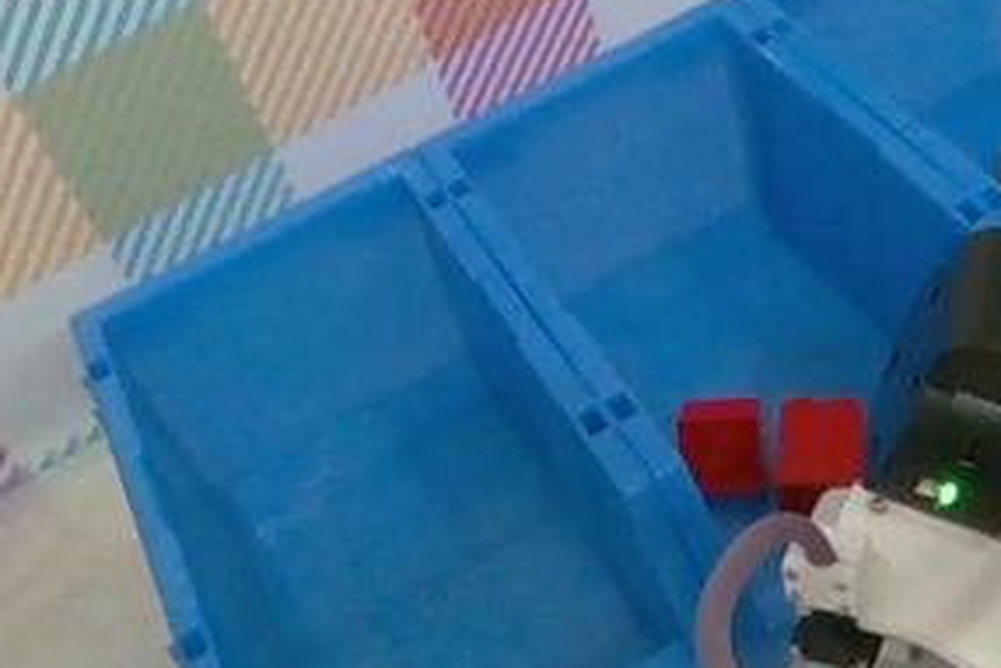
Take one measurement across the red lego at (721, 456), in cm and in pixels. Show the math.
True size ~ 3.8 cm
Edges: (716, 401), (726, 495)
Apparent size = sqrt((726 - 716)**2 + (495 - 401)**2) = 95 px
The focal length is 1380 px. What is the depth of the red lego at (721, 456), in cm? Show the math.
Distance = focal length * true size / apparent size = 1380 * 3.8 / 95 = 55.2 cm
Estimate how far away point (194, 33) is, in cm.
59.1
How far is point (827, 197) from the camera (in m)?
0.568
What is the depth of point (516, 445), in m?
0.584
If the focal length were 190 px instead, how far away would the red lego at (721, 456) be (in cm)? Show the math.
Distance = focal length * true size / apparent size = 190 * 3.8 / 95 = 7.6 cm
